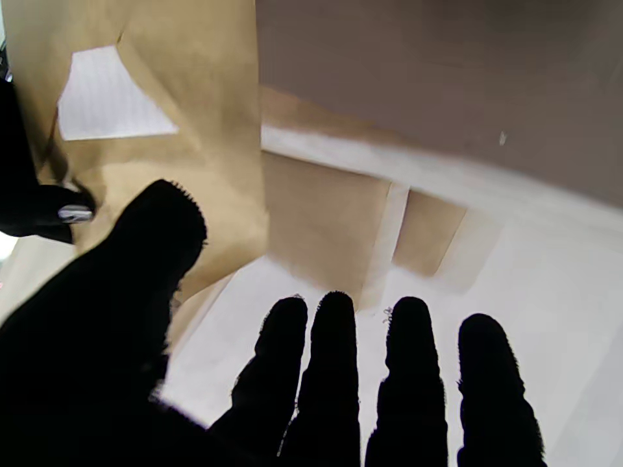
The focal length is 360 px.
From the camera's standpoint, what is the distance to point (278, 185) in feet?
2.247

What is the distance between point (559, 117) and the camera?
0.291 metres

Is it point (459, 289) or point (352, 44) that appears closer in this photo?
point (352, 44)

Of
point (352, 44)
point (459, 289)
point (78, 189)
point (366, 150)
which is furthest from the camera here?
point (366, 150)

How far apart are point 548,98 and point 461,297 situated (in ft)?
0.836

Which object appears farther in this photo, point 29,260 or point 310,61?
point 29,260

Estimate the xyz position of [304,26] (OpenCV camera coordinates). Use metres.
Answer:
(-0.007, -0.223, 0.386)

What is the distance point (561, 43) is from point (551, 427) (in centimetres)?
37.9

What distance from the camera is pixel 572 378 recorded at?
0.372 meters

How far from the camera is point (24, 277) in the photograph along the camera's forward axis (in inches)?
42.65

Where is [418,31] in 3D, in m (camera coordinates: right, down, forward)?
(0.087, -0.164, 0.286)

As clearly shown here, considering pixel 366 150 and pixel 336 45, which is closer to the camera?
pixel 336 45

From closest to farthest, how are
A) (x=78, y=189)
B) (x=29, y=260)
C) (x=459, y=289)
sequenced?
1. (x=78, y=189)
2. (x=459, y=289)
3. (x=29, y=260)

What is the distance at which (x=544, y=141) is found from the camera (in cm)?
33.6

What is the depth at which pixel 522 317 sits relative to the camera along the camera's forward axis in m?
0.409

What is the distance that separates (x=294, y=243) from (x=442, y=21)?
0.414 meters

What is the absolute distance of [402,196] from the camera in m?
0.532

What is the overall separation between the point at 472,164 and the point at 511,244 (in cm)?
12.0

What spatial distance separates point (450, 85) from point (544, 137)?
0.104 metres

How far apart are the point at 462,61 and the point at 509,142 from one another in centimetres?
13.1

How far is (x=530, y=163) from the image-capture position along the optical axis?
39.6cm

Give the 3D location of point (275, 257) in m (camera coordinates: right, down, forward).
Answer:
(-0.062, 0.042, 0.617)

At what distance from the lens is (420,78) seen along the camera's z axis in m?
0.354
